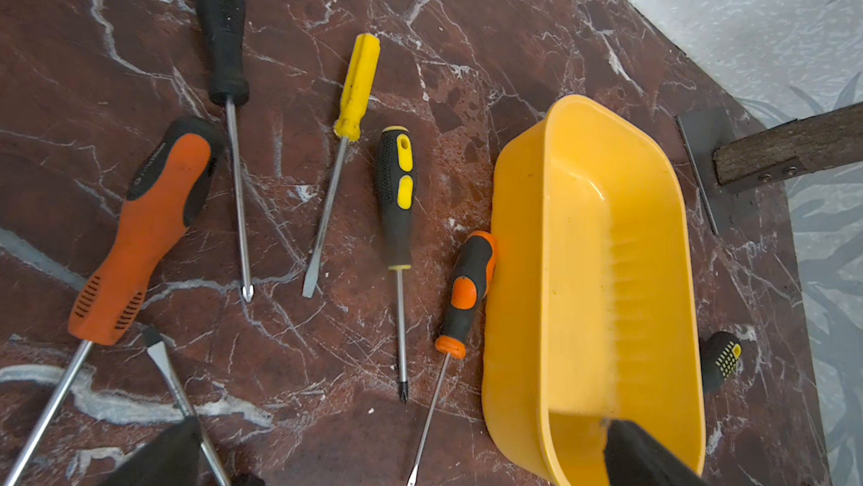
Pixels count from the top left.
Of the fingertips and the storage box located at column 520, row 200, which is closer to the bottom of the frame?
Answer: The fingertips
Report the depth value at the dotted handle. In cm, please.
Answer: 39.8
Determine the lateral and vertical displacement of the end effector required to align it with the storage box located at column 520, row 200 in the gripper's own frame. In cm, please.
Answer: 8.1 right, 3.2 down
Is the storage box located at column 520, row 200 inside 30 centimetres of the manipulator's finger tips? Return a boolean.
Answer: True
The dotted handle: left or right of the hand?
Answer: right
